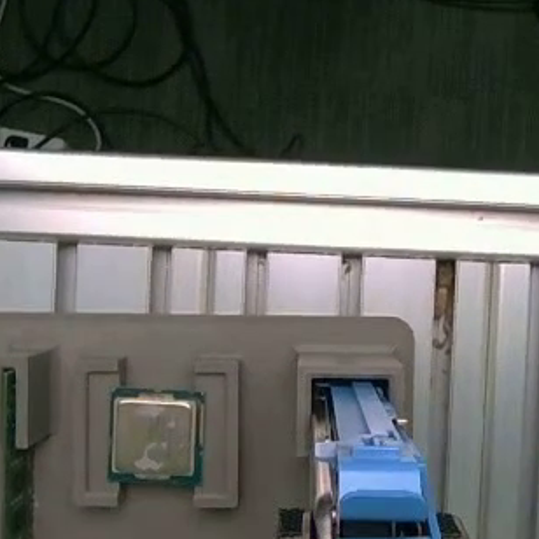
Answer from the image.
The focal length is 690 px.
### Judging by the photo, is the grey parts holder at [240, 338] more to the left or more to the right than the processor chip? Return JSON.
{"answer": "right"}

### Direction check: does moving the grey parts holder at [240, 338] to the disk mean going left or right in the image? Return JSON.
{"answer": "right"}

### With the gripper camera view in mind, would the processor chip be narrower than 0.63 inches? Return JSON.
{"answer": false}

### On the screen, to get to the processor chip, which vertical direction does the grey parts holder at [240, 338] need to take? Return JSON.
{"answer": "down"}

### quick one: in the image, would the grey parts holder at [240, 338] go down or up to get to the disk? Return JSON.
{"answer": "down"}

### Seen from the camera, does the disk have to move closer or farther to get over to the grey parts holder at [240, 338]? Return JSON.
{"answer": "farther"}

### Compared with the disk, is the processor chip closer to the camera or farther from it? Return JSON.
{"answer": "farther"}

